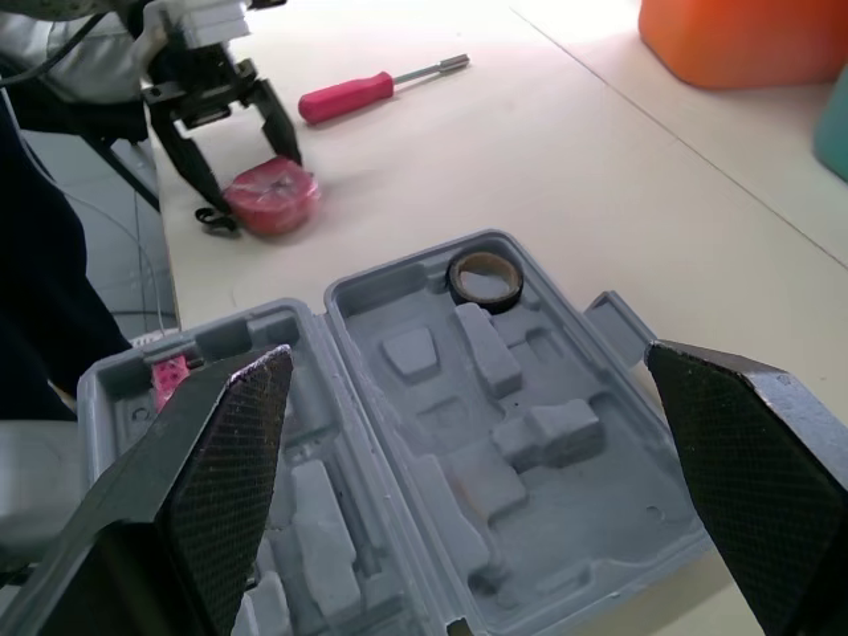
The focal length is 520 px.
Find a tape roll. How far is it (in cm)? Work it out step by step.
Location: (484, 278)
Edges: (448, 270), (521, 291)
Span in pixels = √((521 − 448)² + (291 − 270)²) = 76 px
True span ≈ 4.4 cm
Depth = focal length × true span ÷ span in pixels = 520 × 4.4 ÷ 76 = 30.1 cm
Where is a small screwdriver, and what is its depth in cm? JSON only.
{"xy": [337, 100], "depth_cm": 43.0}
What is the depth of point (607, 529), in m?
0.218
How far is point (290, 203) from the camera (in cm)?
34.7
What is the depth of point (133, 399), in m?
0.270
